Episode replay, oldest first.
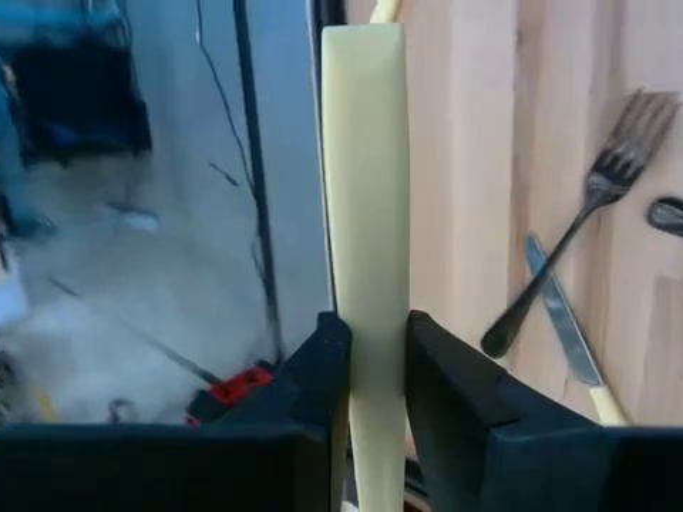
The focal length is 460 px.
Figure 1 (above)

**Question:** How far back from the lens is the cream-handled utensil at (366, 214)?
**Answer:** Roughly 0.09m

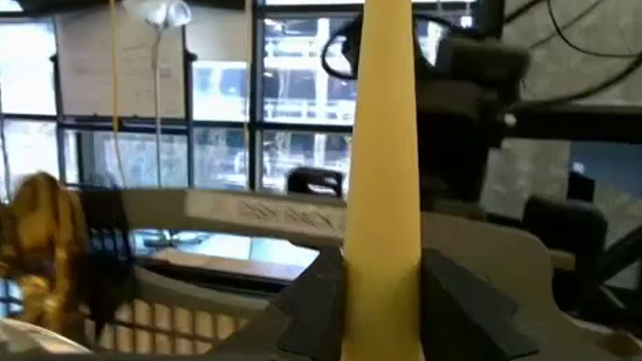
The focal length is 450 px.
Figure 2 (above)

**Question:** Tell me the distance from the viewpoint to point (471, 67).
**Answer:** Roughly 0.29m

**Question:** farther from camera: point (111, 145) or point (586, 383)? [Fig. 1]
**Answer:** Point (111, 145)

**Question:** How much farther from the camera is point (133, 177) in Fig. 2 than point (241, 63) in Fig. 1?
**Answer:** 1.80m

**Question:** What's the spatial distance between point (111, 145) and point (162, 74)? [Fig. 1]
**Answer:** Roughly 0.43m

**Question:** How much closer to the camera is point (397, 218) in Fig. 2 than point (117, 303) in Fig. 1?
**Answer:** 2.85m

